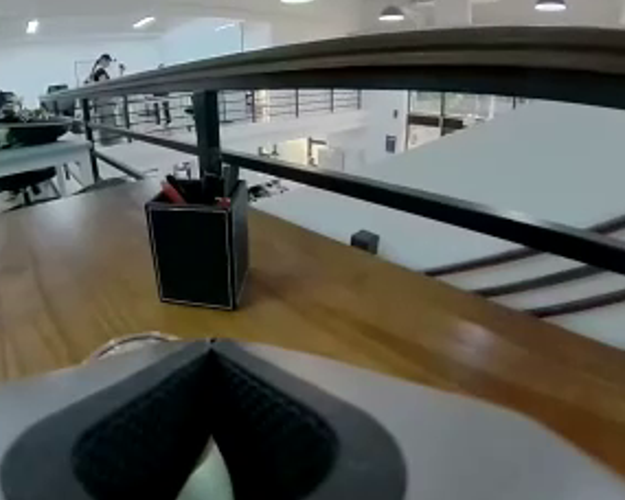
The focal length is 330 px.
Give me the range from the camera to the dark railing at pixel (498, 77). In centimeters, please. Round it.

35 cm

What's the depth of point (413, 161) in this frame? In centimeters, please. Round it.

209 cm

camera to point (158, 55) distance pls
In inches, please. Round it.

179 in

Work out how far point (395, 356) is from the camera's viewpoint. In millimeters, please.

322 mm

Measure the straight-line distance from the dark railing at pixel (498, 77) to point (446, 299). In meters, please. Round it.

0.26 m

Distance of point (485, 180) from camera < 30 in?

no

